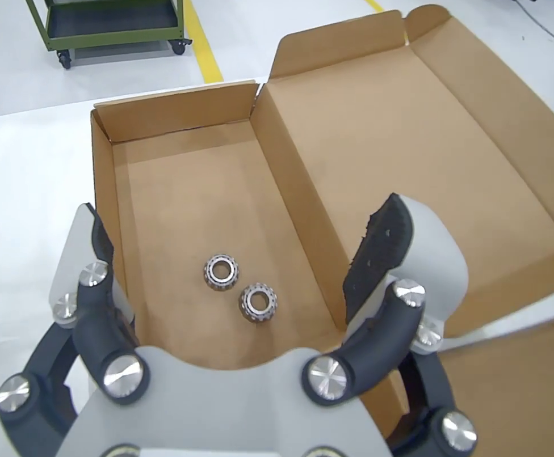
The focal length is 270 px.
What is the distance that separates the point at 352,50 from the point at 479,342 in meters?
0.331

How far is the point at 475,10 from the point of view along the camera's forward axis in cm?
218.4

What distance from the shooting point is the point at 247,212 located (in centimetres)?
33.0

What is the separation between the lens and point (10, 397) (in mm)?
61

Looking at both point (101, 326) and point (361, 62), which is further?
point (361, 62)

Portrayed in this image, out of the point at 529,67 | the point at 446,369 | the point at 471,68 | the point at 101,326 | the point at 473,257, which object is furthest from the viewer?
the point at 529,67

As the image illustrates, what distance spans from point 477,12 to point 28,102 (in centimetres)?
333.3

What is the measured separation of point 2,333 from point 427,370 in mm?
353

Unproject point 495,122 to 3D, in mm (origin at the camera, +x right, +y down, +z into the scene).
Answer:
(241, -115, 304)

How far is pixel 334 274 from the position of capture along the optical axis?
0.935 feet

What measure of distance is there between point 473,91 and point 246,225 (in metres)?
0.308

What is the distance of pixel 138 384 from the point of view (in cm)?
5.7

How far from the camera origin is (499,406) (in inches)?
7.97

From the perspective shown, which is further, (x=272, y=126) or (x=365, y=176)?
(x=272, y=126)

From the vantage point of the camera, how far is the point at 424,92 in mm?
326

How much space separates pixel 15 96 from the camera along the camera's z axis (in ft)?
3.181

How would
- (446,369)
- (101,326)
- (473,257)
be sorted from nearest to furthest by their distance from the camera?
(101,326)
(446,369)
(473,257)

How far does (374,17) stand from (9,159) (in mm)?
503

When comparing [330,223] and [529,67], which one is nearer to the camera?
[330,223]

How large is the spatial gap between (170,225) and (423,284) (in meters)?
0.275

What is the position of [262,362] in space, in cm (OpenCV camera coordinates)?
(-1.5, 12.8, 27.7)

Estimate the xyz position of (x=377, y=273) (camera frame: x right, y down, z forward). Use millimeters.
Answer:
(32, 14, 95)

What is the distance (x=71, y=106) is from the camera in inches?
13.47
